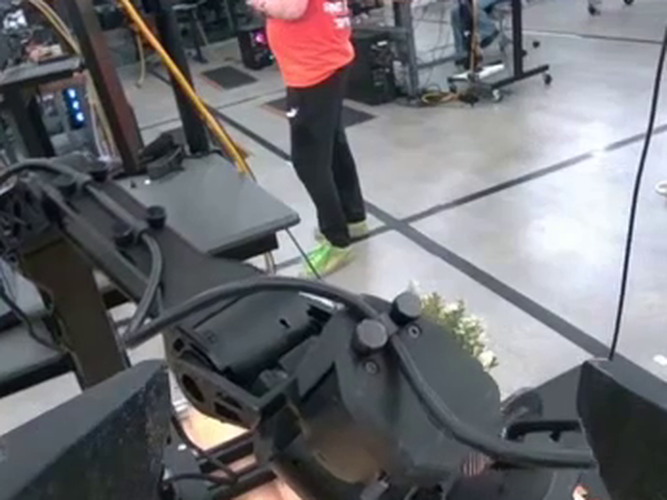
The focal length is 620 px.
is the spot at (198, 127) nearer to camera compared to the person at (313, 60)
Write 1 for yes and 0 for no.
1
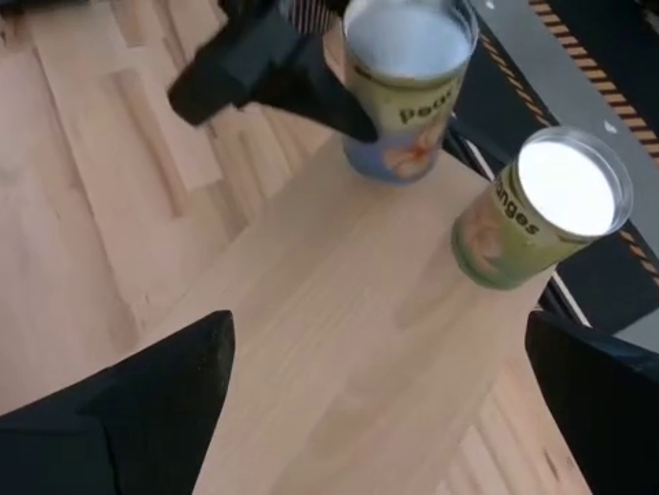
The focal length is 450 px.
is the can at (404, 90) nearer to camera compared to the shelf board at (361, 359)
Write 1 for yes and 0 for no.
1
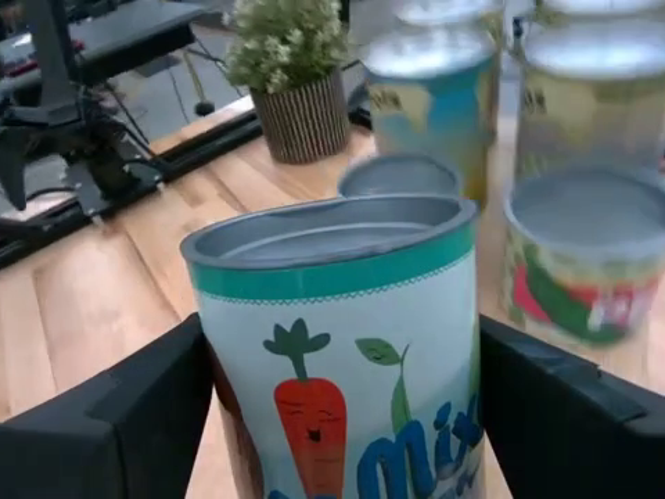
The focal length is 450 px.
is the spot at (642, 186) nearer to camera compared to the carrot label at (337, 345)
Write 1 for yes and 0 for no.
0
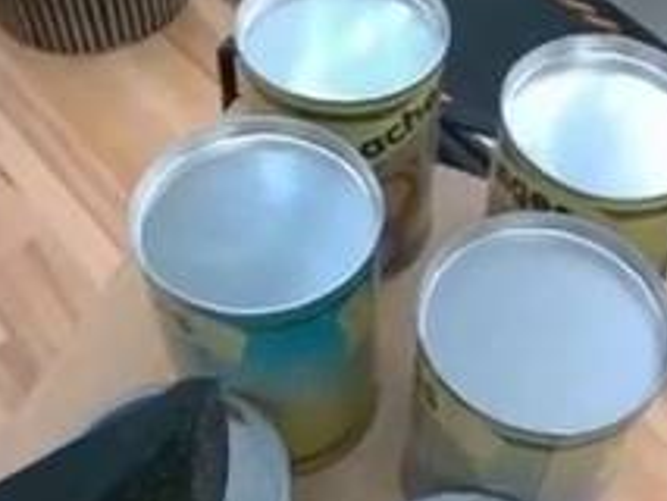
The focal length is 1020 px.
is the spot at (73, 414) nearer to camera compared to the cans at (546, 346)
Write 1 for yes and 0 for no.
0
